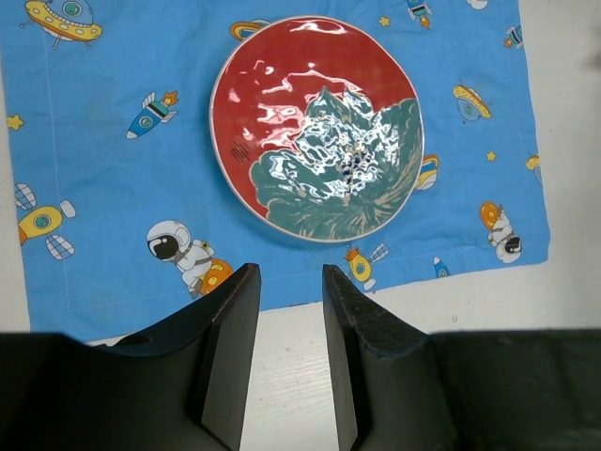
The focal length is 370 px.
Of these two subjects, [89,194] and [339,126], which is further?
[339,126]

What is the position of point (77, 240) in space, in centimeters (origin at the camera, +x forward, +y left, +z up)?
(30.0, 18.6, -0.8)

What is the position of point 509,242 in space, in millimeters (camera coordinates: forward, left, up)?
(438, -248, -14)

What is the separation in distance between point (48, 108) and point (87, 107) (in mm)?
29

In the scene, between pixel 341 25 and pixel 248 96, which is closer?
pixel 248 96

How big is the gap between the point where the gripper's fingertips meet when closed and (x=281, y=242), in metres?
0.204

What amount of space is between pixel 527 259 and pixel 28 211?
1.709 ft

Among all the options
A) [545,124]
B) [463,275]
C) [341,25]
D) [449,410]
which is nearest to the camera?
[449,410]

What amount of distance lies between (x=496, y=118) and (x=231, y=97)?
316 mm

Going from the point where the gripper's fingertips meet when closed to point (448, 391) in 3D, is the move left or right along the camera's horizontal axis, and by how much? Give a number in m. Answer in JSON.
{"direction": "right", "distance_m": 0.019}

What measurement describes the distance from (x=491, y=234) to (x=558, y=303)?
0.460ft

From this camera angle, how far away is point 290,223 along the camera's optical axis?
33.4 centimetres

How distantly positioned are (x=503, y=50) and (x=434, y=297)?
0.315 metres

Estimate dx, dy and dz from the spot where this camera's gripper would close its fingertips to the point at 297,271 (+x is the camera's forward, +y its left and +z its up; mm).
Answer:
(207, 0, -23)

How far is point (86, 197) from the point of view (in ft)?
0.994

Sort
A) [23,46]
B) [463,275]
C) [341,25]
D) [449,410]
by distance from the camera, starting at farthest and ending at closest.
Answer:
1. [463,275]
2. [341,25]
3. [23,46]
4. [449,410]

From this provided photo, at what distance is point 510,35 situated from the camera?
1.484 feet

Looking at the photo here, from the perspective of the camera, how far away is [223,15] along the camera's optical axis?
342 millimetres

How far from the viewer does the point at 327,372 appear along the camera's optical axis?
0.365m

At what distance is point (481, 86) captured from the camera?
1.417 ft

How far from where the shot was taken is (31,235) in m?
0.290

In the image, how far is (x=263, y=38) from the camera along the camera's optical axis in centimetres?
33.3

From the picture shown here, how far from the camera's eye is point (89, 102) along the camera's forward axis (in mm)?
306

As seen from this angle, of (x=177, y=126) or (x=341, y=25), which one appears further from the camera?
(x=341, y=25)

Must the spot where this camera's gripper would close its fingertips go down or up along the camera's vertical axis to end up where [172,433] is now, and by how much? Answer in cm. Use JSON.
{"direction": "down", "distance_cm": 1.9}

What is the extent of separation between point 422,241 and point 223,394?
0.345 metres

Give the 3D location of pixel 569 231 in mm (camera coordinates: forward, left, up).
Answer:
(473, -347, -1)
